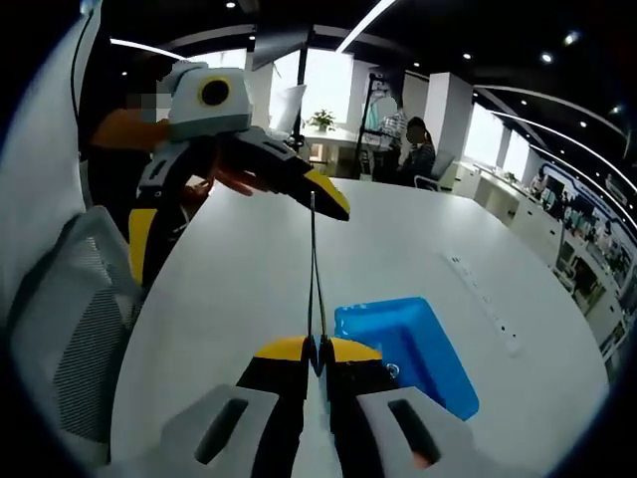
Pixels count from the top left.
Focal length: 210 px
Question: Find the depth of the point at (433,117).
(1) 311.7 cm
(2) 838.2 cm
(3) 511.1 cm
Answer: 1

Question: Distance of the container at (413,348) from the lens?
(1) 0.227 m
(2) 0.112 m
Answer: 1

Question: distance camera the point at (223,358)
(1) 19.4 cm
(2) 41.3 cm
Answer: 1

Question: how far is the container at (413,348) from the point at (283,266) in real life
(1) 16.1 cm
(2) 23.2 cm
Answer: 2

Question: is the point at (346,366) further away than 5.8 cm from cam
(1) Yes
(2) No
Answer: 1

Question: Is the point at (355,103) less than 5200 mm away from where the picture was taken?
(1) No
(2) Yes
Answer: 2

